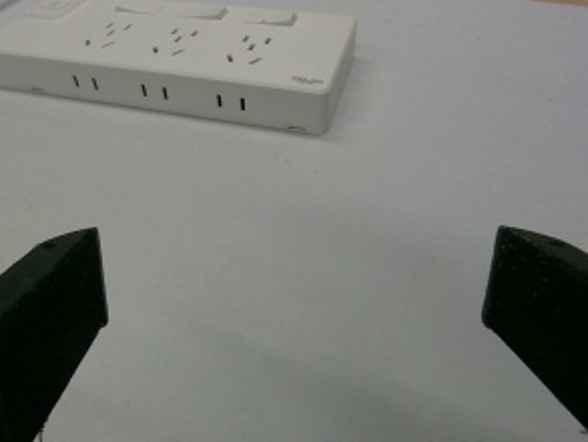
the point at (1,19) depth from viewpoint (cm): 32.2
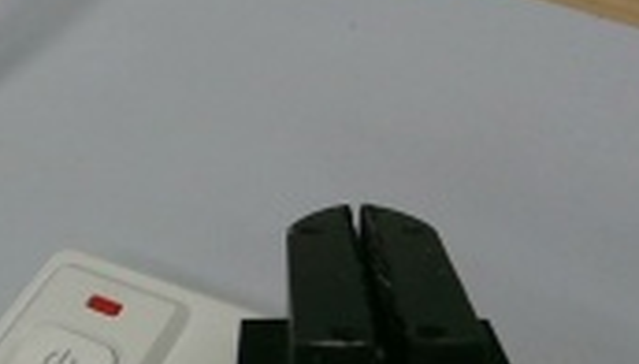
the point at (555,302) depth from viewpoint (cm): 17.2
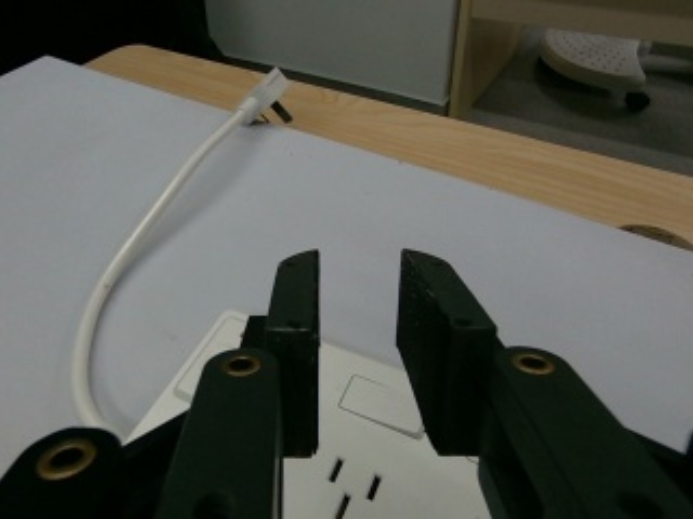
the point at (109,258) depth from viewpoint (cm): 25.2
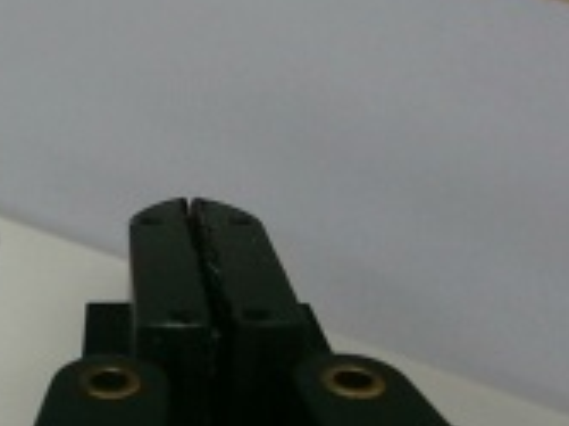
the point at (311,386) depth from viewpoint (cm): 7.2
